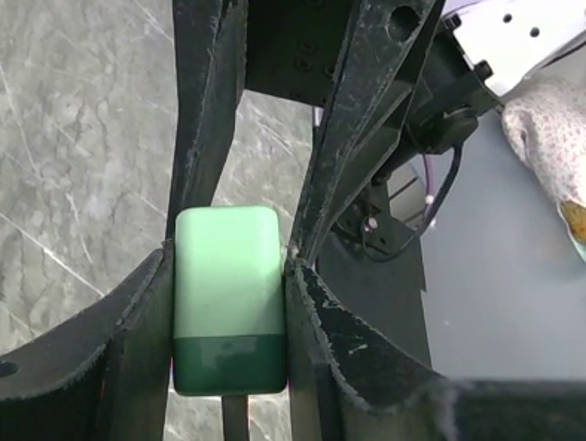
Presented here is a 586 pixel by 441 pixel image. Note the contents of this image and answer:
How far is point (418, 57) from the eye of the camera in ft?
0.574

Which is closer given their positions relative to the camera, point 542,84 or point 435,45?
point 435,45

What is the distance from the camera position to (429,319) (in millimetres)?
517

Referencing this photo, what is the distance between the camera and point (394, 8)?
0.143m

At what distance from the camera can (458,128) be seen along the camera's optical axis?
0.456m

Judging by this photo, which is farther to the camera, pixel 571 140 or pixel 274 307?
pixel 571 140

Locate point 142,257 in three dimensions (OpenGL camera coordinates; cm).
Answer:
(-9.3, -2.2, -35.3)

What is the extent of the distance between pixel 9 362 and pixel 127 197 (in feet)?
0.984

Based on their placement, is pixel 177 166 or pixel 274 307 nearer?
pixel 274 307

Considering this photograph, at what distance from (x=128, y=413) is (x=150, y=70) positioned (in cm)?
39.7

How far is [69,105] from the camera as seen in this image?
1.222 ft

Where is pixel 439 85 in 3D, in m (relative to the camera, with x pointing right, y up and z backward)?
(0.111, 0.103, -0.448)

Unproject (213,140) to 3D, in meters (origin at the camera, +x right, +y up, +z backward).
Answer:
(-0.023, 0.023, -0.168)

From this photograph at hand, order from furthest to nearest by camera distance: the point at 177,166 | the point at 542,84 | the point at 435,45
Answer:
the point at 542,84 → the point at 435,45 → the point at 177,166

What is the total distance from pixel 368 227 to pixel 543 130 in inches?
16.85

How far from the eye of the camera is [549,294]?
2.280ft

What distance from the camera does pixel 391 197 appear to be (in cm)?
57.3

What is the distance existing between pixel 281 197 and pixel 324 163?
0.317 metres

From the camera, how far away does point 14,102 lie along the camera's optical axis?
345 millimetres

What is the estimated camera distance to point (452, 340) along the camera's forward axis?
1.717 ft

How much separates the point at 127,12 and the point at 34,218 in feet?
0.706

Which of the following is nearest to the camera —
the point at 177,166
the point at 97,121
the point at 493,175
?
the point at 177,166
